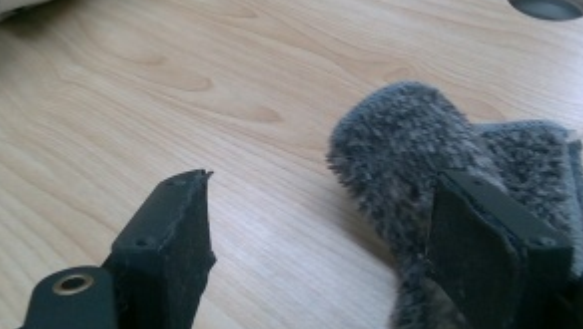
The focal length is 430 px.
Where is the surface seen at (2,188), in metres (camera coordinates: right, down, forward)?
(-0.154, 0.013, 0.226)

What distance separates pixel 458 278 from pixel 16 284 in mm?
193

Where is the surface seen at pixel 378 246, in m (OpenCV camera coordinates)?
(0.037, 0.035, 0.183)

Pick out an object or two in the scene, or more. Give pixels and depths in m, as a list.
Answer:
- cloth (420, 146): 0.145 m

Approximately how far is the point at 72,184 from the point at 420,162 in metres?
0.174

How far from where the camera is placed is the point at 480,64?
236 millimetres

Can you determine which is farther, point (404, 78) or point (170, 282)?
point (404, 78)

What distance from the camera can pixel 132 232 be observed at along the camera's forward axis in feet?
0.238

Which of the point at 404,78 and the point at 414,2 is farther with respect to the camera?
the point at 414,2

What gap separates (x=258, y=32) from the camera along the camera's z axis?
0.274 m

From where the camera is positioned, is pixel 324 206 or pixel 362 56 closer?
pixel 324 206

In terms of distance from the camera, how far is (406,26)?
0.855 feet

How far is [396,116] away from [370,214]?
0.128 ft

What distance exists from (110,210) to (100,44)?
13.5 centimetres

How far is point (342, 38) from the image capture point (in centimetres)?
26.1

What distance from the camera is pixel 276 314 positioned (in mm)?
171

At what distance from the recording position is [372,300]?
17.0 cm

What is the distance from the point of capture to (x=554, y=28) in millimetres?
245
